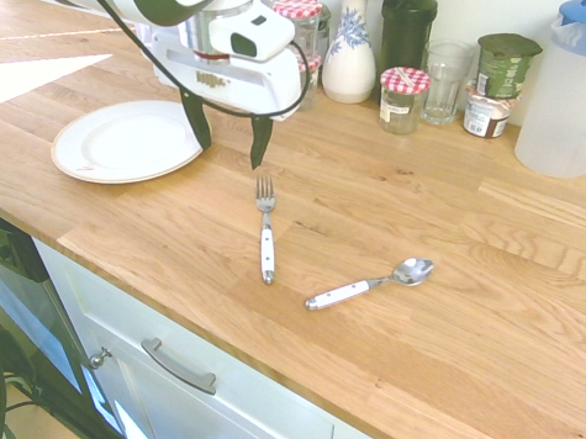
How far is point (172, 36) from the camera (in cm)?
56.9
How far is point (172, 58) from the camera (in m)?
0.591
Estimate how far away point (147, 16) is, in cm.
41.6
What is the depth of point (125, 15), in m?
0.435
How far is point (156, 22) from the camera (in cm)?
42.7
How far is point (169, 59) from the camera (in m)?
0.594
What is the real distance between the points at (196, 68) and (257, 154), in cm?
12.8
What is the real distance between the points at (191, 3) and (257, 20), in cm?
10.3
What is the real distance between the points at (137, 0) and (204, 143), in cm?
28.4
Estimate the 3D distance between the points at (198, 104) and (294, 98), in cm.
14.7
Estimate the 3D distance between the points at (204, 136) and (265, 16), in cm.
20.2
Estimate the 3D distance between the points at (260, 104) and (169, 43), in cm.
13.4
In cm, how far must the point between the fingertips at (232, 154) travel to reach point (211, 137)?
4.2
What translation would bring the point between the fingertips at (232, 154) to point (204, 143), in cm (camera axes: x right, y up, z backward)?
-3.9, 1.5, -0.3
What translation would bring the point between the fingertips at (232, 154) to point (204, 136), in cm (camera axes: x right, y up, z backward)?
-3.8, 2.5, 0.3
